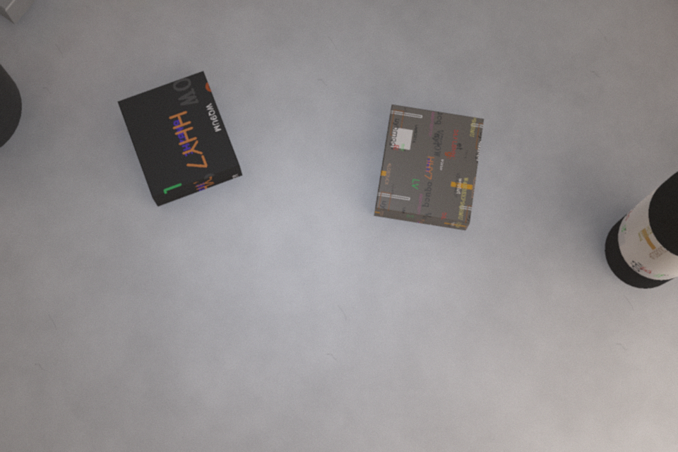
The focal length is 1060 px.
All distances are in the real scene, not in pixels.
- distance from point x=614, y=19 to point x=407, y=140: 0.210 m
- the box near x=179, y=138 observed depth: 0.818 m
- the box near x=179, y=138 to point x=232, y=175 straight line: 0.050 m
